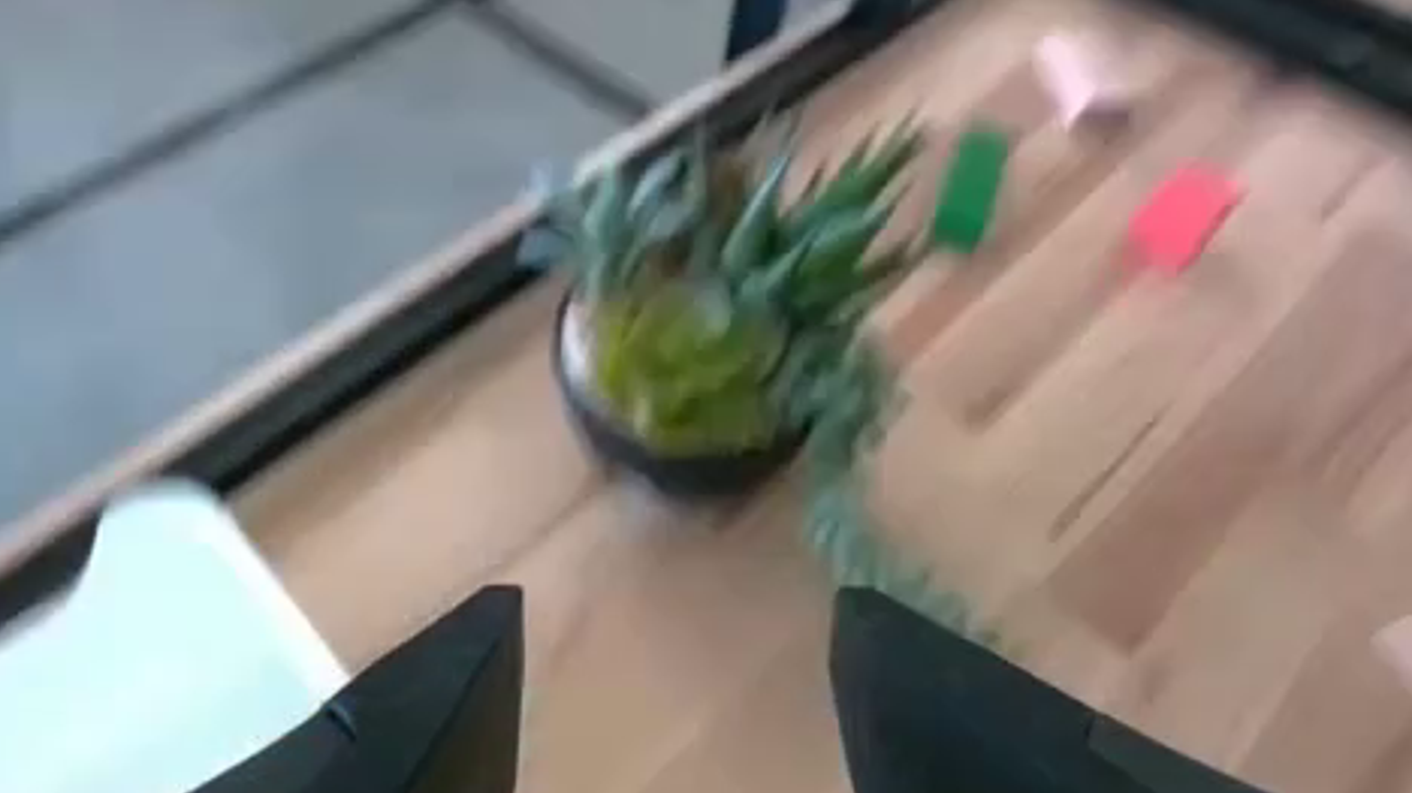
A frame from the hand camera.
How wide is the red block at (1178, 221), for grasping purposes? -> 3.3 cm
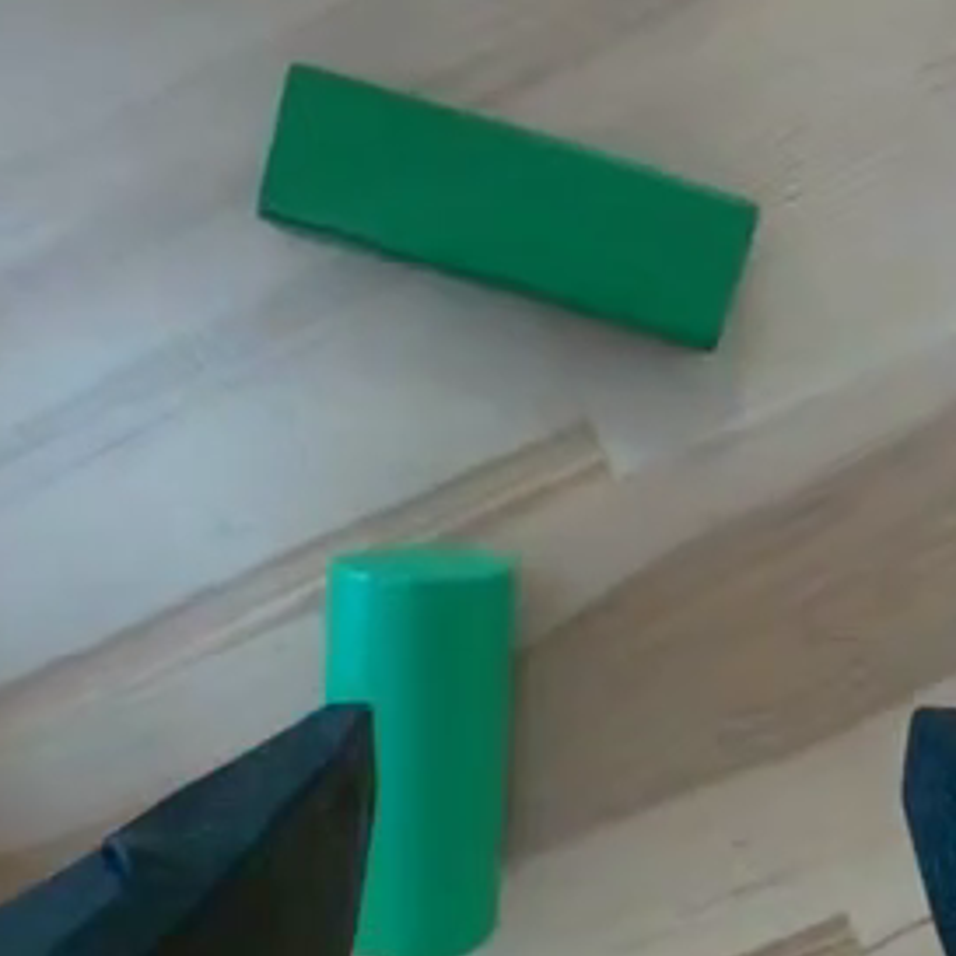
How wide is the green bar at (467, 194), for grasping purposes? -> 2.3 cm
